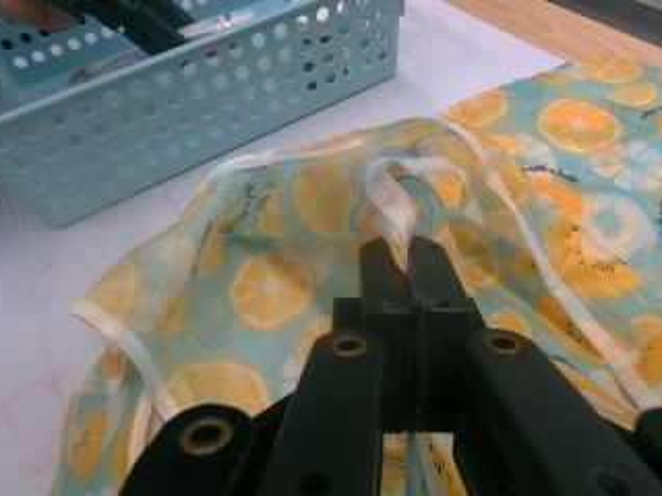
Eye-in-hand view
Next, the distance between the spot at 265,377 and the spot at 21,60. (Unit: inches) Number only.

14.5

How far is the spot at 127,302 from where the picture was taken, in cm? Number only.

19.7

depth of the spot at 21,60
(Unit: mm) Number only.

395

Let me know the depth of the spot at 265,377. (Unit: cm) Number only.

21.5

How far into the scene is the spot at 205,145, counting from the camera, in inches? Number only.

12.0

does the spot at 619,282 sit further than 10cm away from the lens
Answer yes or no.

Yes

